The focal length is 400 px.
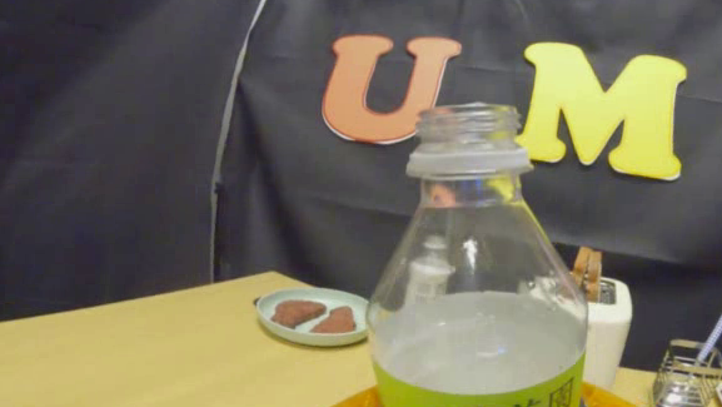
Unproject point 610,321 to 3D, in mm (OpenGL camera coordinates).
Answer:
(256, -146, -350)

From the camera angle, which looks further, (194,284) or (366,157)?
(194,284)

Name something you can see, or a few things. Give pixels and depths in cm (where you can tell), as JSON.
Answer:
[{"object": "white holder", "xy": [607, 327], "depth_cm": 35.0}, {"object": "wire basket", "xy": [686, 380]}, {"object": "small plate", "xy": [312, 316], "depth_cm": 67.6}, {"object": "bottle", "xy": [477, 352], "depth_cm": 8.9}, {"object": "table", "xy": [175, 377], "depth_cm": 45.5}]

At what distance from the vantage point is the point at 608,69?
0.620 meters

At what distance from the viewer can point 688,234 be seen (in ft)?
1.717

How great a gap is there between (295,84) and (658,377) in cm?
101.7

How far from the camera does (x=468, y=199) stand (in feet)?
0.336

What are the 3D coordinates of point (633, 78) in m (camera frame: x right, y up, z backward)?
(0.485, 0.284, -0.592)

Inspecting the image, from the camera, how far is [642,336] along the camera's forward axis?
1.826 feet

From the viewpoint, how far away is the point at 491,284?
0.094 meters

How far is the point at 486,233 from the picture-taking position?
0.326 feet

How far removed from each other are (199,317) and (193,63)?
721 mm

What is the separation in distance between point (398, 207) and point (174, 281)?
66.4 cm

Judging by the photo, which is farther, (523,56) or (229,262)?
(229,262)

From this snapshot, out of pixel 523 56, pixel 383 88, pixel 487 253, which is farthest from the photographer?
pixel 383 88

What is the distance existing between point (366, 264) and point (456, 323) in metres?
0.763

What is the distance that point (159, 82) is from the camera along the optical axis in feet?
2.939

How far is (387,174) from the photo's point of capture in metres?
0.836
